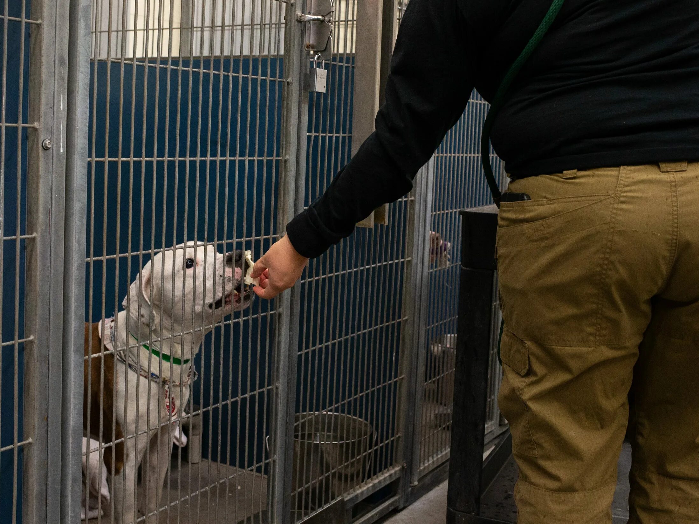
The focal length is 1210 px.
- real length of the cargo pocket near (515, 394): 0.19 meters
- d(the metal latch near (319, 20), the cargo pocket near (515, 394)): 1.04 meters
